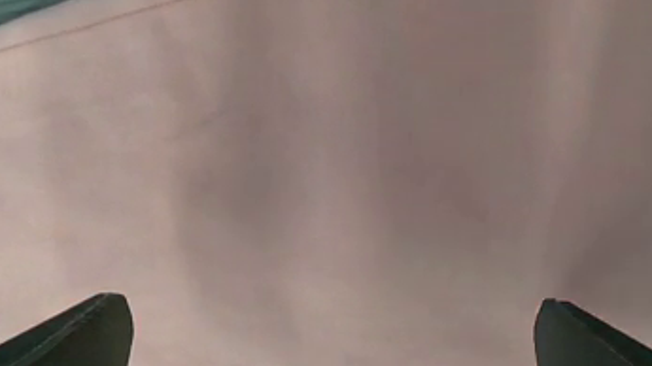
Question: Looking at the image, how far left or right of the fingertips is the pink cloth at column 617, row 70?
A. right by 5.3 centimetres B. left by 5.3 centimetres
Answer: A. right by 5.3 centimetres

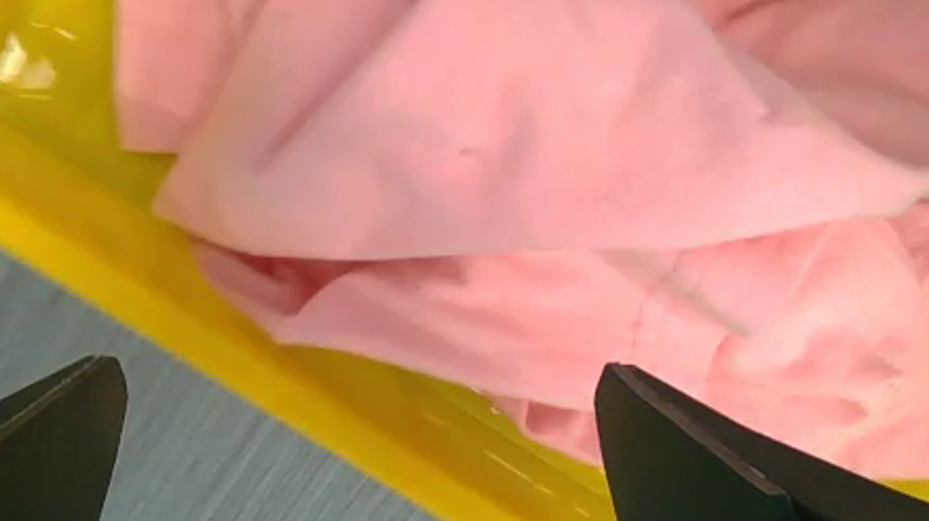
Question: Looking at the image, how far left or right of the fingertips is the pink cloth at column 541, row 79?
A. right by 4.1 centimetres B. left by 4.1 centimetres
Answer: A. right by 4.1 centimetres

